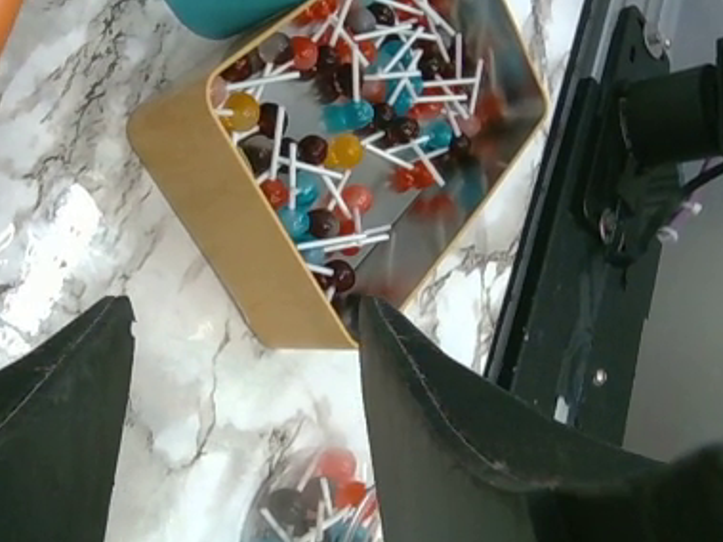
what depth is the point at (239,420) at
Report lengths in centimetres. 29.1 centimetres
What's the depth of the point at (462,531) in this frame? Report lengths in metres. 0.068 metres
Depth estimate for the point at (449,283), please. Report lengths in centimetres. 39.5 centimetres
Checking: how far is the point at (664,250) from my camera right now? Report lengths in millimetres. 585 millimetres
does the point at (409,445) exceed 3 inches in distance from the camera Yes
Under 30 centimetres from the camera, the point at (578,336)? No
